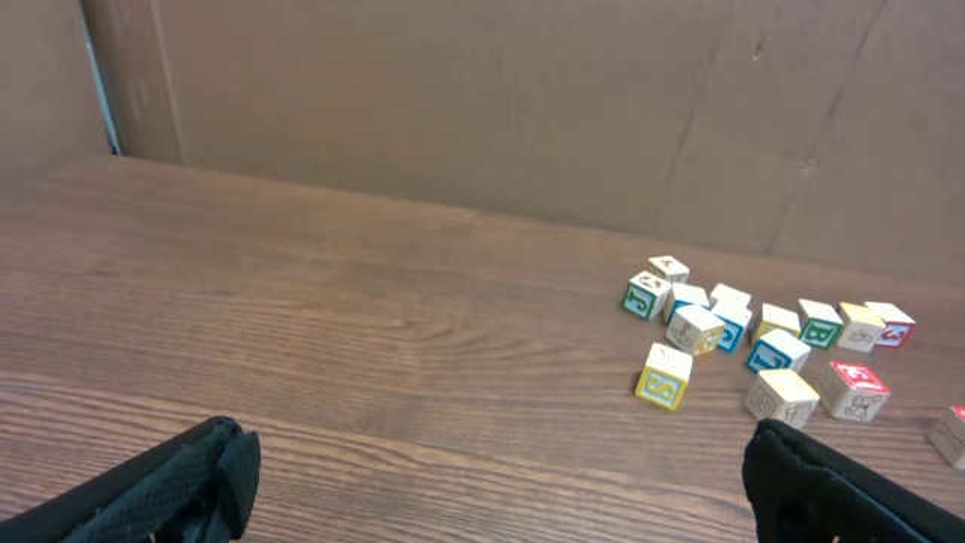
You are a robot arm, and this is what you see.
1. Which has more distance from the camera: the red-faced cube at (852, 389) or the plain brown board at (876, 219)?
the plain brown board
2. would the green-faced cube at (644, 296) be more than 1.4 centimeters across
yes
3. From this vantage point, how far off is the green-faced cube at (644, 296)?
43.7 centimeters
